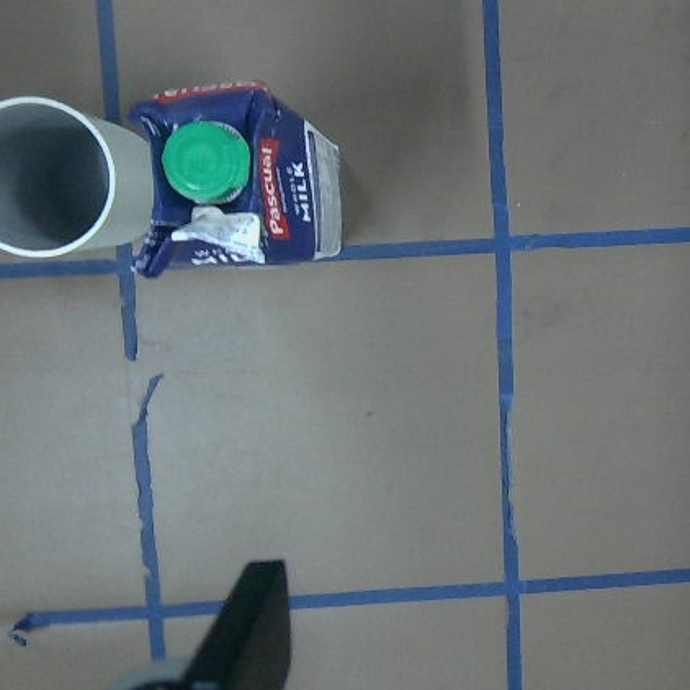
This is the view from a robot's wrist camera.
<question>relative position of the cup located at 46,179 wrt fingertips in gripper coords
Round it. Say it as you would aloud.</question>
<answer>Twenty-seven centimetres to the left, then ten centimetres up, then thirty-three centimetres forward</answer>
